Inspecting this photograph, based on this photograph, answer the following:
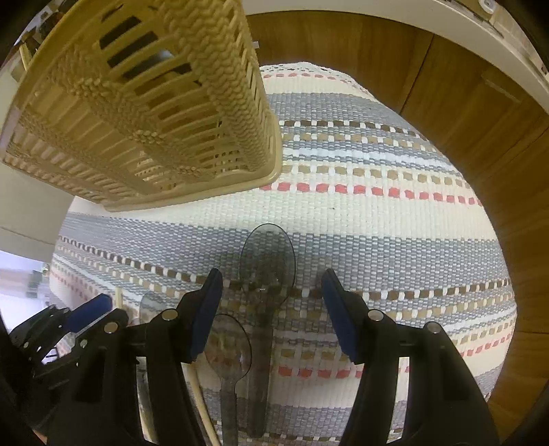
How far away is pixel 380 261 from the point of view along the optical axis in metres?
0.12

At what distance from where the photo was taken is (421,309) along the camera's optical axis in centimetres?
11.0

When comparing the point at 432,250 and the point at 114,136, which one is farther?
the point at 432,250

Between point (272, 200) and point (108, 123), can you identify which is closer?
point (108, 123)

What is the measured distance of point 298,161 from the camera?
148 millimetres

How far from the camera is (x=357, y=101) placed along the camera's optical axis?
0.499 feet

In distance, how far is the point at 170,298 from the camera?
139 mm

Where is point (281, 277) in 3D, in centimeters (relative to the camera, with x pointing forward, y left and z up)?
(13.1, -0.5, -3.4)

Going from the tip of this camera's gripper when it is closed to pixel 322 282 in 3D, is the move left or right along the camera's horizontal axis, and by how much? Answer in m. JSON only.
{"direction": "right", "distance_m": 0.027}

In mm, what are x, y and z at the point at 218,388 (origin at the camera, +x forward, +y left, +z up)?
(118, 41, -124)

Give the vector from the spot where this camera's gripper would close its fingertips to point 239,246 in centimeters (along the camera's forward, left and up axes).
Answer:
(1.1, 2.4, 2.1)

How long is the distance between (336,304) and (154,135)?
0.12 metres

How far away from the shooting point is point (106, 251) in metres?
0.16

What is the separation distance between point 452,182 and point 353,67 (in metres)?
0.21

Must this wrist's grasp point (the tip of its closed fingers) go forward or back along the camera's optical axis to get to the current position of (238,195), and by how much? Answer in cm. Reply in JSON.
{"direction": "forward", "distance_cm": 2.0}

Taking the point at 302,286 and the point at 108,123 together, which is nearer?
the point at 108,123

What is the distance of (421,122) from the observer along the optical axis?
303 mm

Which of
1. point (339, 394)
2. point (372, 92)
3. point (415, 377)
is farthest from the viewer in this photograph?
point (372, 92)

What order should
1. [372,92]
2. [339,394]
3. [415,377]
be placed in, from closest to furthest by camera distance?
1. [415,377]
2. [339,394]
3. [372,92]

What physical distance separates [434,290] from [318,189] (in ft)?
0.37

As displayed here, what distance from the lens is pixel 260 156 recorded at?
120mm

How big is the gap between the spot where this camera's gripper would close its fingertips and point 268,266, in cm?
1.1

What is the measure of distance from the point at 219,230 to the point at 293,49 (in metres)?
0.23

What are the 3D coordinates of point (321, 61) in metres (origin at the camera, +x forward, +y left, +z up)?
(0.212, -0.063, 0.212)

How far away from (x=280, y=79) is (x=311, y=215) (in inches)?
5.60

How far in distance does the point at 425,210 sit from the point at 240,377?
0.18m

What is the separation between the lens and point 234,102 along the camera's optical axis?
7.2cm
